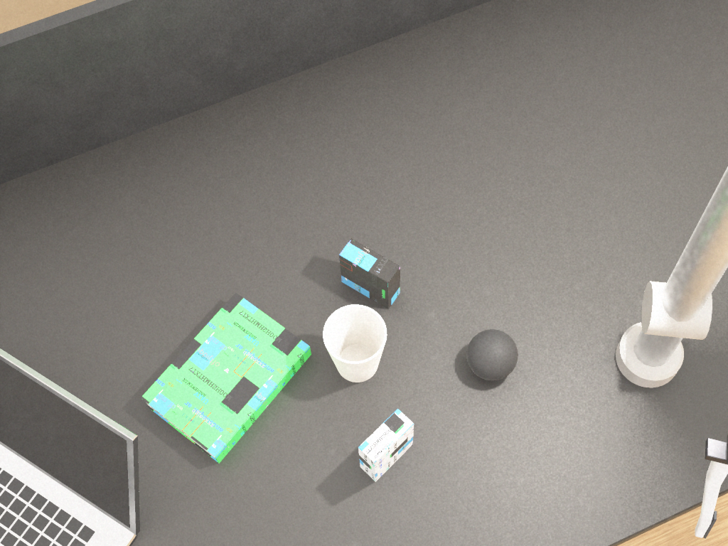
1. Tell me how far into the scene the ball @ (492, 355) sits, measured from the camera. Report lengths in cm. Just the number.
133
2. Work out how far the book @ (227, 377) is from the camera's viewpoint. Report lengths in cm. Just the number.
136
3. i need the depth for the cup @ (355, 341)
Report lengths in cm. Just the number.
140
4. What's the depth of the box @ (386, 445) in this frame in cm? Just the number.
126
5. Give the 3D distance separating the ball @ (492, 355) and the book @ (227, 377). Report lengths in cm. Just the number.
34
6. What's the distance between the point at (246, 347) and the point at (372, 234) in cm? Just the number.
25
